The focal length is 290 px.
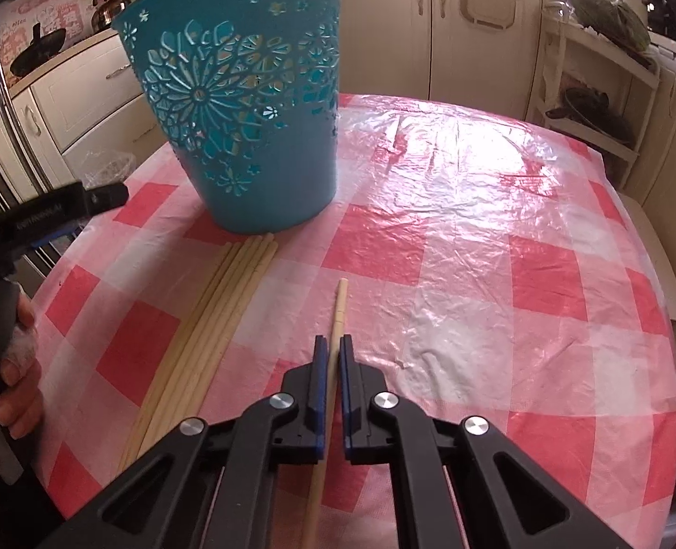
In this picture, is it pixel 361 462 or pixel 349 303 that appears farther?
pixel 349 303

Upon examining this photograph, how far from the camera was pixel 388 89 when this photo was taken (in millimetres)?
915

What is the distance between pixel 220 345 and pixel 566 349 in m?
0.183

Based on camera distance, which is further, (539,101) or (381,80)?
(381,80)

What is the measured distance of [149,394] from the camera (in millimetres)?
118

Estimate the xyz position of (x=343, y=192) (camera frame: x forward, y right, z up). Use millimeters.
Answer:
(202, 4, 59)

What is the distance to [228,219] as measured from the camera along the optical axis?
175 mm

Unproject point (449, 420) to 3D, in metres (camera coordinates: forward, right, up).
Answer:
(0.105, 0.048, -0.062)

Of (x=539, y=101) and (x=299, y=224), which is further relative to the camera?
(x=539, y=101)

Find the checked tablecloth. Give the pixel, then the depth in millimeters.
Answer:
(498, 252), 159 millimeters

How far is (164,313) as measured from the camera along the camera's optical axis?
0.491 feet

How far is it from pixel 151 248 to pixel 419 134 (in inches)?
10.20

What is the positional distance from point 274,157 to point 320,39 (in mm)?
67

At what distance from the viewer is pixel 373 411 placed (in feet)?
0.243

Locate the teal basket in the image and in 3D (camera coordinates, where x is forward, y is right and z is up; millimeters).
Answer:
(240, 102), at (108, -43, 77)

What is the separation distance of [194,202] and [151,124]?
3.949 ft

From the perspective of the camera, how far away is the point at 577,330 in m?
0.118

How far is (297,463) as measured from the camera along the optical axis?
0.214ft

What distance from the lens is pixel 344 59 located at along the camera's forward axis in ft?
2.838
